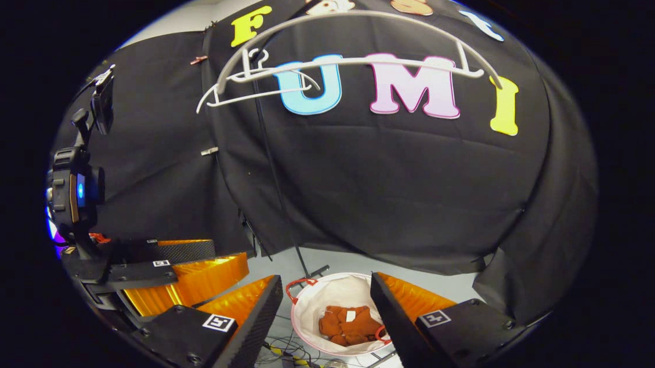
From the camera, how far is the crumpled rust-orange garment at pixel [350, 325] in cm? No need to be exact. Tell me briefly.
That's 58 centimeters.
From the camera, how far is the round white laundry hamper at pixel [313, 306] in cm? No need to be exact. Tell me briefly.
That's 59 centimeters.
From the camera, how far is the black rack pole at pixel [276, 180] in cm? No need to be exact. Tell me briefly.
That's 70 centimeters.
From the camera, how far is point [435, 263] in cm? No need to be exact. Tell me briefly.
That's 99 centimeters.
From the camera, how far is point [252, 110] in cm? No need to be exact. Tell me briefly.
That's 81 centimeters.
